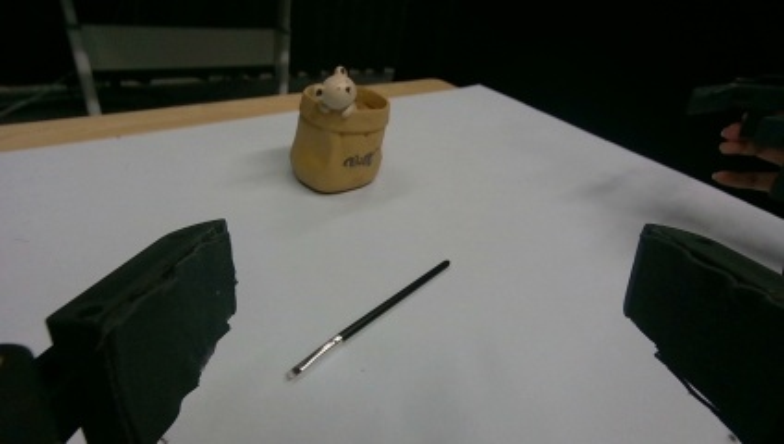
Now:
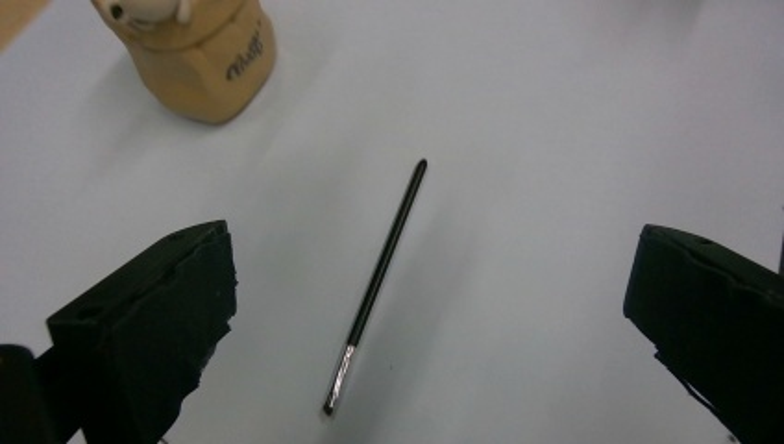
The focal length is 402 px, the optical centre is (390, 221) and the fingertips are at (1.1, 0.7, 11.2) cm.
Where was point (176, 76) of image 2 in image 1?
[316, 148]
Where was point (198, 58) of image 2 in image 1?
[337, 141]
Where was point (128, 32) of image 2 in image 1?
[311, 111]
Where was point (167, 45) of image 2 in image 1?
[327, 125]
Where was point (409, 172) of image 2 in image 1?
[434, 264]
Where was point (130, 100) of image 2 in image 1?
[271, 164]
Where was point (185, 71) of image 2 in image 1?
[325, 145]
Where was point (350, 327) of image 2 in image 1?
[346, 328]
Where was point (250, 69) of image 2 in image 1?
[358, 169]
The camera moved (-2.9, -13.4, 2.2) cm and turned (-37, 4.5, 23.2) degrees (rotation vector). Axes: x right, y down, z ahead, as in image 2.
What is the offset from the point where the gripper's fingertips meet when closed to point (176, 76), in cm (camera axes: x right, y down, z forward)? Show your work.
In image 1: (316, 148)
Lens distortion: small
Without the rotation = (316, 148) rotated by (37, -4.5, -23.2) degrees = (145, -140)
Disparity in y = -140 − 76 = -216 px
Pixels from centre = -140 − 221 = -361 px
Depth = (focal length × move down − pixels from centre × move ahead) ÷ disparity = (402 × (-13.4) − (-361) × 2.2) ÷ (-216) = (-5386.8 − (-794.2)) ÷ (-216) = -4592.6 ÷ (-216) = 21.3 cm
Right of the camera = (x − centre x) × depth ÷ focal length = (176 − 390) × 21.3 ÷ 402 = -11.3 cm
Down from the camera = (y − centre y) × depth ÷ focal length = (76 − 221) × 21.3 ÷ 402 = -7.7 cm
From the fingertips = (right, down, depth) − fingertips = (-11.3, -7.7, 21.3) − (1.1, 0.7, 11.2) = (-12.4, -8.4, 10.1) cm
Between the fingers? no
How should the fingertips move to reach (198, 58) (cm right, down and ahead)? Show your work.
In image 1: (337, 141)
Lens distortion: small
Without the rotation = (337, 141) rotated by (37, -4.5, -23.2) degrees = (165, -167)
Disparity in y = -167 − 58 = -225 px
Pixels from centre = -167 − 221 = -388 px
Depth = (focal length × move down − pixels from centre × move ahead) ÷ disparity = (402 × (-13.4) − (-388) × 2.2) ÷ (-225) = (-5386.8 − (-853.6)) ÷ (-225) = -4533.2 ÷ (-225) = 20.1 cm
Right of the camera = (x − centre x) × depth ÷ focal length = (198 − 390) × 20.1 ÷ 402 = -9.6 cm
Down from the camera = (y − centre y) × depth ÷ focal length = (58 − 221) × 20.1 ÷ 402 = -8.2 cm
From the fingertips = (right, down, depth) − fingertips = (-9.6, -8.2, 20.1) − (1.1, 0.7, 11.2) = (-10.7, -8.9, 8.9) cm
Between the fingers? no
